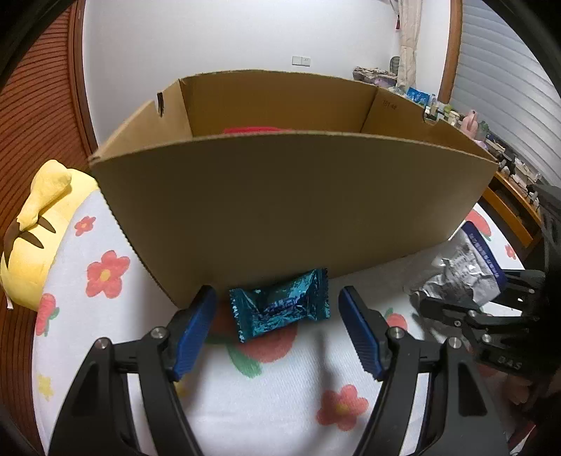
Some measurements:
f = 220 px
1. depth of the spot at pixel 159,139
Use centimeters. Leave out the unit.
12.6
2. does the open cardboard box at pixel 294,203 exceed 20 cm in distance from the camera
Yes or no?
No.
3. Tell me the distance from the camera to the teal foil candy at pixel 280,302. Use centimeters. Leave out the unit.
13.3
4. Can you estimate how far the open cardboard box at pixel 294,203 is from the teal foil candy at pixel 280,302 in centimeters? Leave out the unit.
7.2
